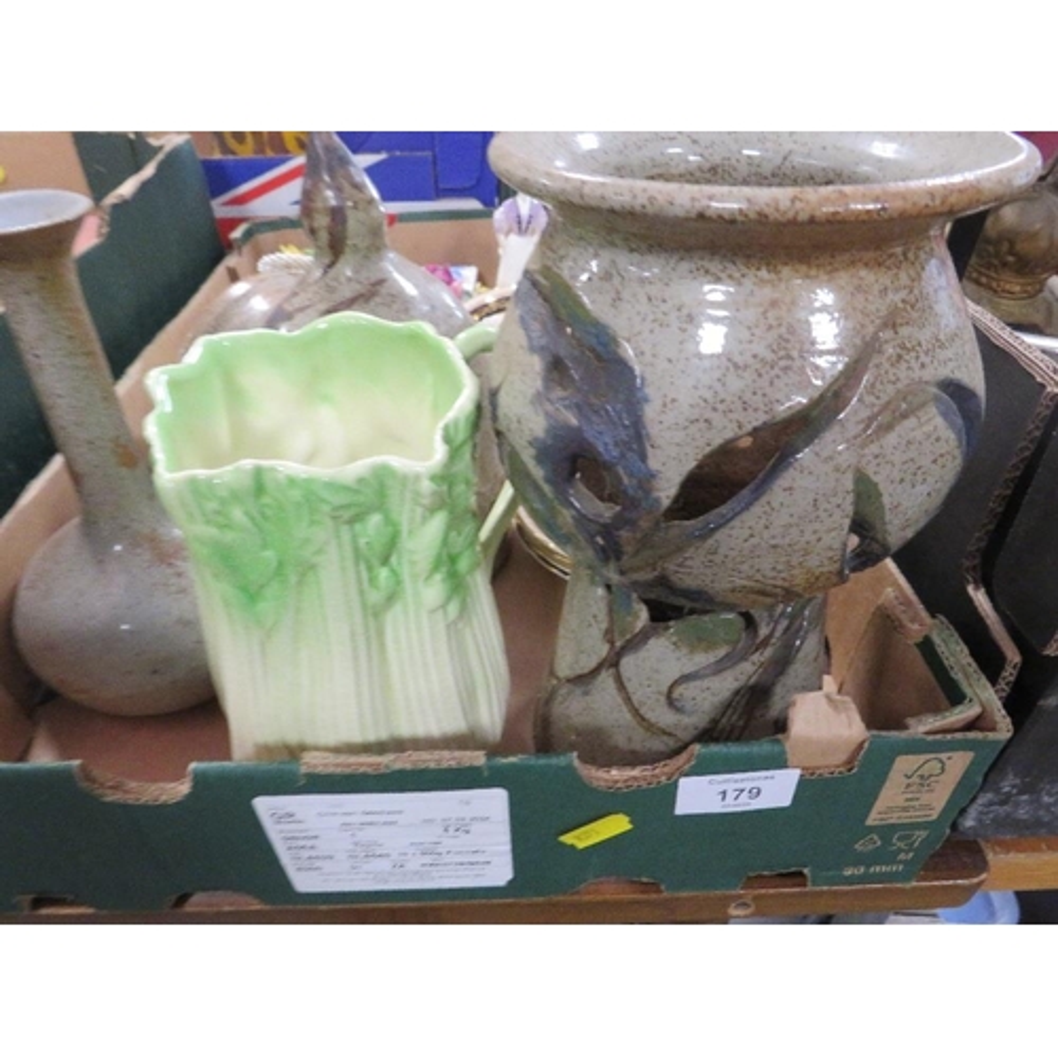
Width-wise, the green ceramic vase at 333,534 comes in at 0.13 meters.
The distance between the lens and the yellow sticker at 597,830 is 0.64 meters.
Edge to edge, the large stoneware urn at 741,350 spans 0.25 meters.
